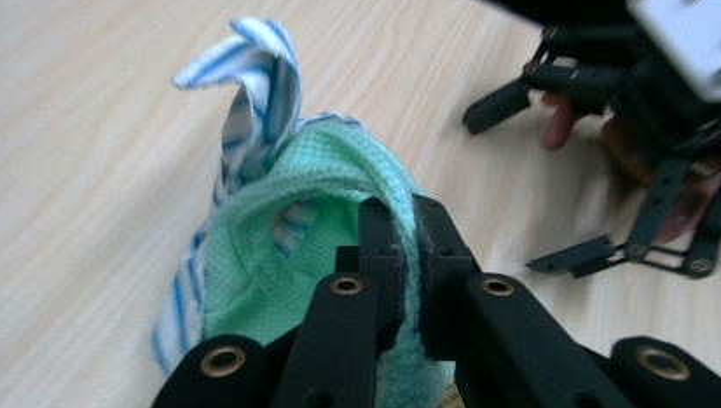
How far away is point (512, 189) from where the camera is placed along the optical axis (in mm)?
231

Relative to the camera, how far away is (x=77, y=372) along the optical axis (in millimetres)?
152

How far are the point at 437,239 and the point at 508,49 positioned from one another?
26.2 cm

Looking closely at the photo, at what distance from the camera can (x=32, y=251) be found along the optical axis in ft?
0.558

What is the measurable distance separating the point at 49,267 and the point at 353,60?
20.6cm

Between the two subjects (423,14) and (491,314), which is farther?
(423,14)

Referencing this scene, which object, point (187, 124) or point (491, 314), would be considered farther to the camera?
point (187, 124)

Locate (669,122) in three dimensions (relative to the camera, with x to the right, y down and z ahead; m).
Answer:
(0.136, -0.036, 0.164)

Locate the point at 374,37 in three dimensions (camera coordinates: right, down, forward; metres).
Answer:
(0.010, -0.120, 0.272)

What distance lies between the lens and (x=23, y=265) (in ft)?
0.547

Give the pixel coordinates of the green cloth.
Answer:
(344,192)

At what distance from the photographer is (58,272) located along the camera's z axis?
168 mm

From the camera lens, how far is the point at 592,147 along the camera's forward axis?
0.257 meters

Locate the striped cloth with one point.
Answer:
(259,72)

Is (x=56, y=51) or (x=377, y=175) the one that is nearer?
(x=377, y=175)

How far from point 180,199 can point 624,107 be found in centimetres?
22.7

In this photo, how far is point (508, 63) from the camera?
0.929ft

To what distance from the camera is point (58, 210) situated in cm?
18.0

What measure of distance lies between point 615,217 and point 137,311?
26.9 centimetres
